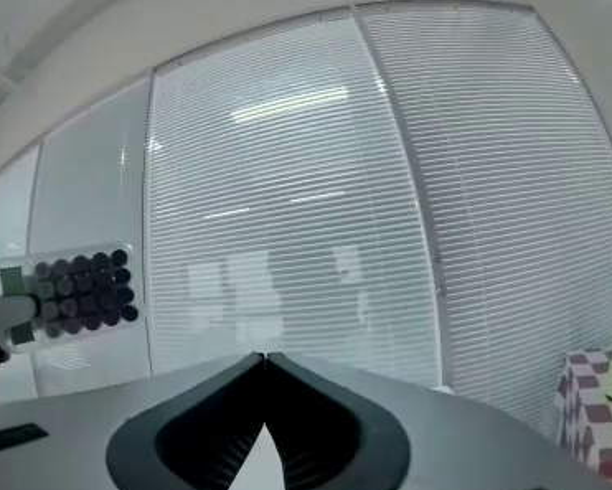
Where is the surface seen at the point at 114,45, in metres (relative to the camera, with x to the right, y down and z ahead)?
(-1.186, -1.270, 1.019)

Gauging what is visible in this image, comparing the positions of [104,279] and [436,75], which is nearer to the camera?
[104,279]

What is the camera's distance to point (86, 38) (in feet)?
3.60

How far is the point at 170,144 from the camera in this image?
903mm

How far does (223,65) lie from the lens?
91.1cm

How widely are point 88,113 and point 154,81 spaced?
508 mm

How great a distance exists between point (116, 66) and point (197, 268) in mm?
1324

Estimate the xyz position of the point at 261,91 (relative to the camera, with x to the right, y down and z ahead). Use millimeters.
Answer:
(-166, -611, 876)

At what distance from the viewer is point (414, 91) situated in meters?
0.80

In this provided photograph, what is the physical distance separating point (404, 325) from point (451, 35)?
117.0 centimetres

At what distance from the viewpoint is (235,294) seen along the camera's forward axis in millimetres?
816

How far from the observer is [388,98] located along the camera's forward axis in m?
0.81

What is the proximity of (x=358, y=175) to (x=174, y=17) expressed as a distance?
140.9 centimetres

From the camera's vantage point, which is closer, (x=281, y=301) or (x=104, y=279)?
(x=104, y=279)

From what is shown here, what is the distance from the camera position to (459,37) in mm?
794

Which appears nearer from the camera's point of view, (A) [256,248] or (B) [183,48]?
(A) [256,248]

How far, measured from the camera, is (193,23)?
3.085ft

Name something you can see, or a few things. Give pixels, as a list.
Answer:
- calculator (71, 292)
